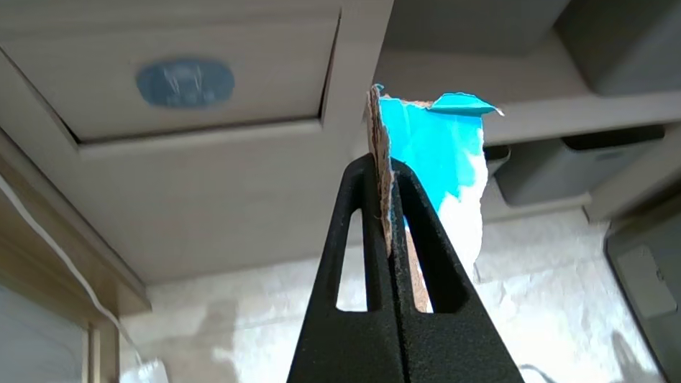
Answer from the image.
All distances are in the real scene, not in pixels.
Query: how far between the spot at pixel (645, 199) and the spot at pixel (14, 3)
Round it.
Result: distance from the spot at pixel (645, 199) to the spot at pixel (14, 3) is roughly 1.26 meters
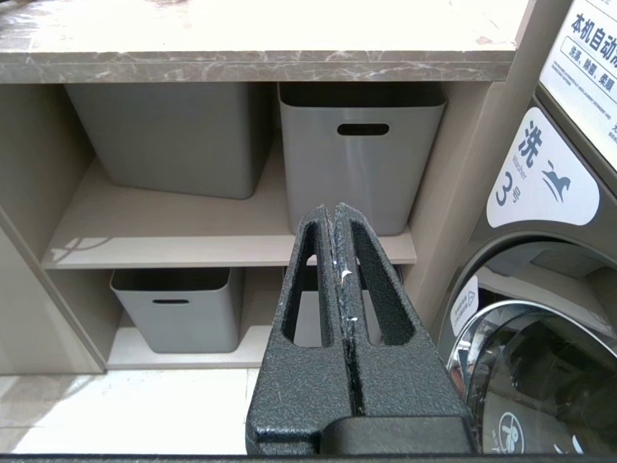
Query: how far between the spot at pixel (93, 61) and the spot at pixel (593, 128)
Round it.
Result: distance from the spot at pixel (93, 61) to the spot at pixel (593, 128) is roughly 0.50 meters
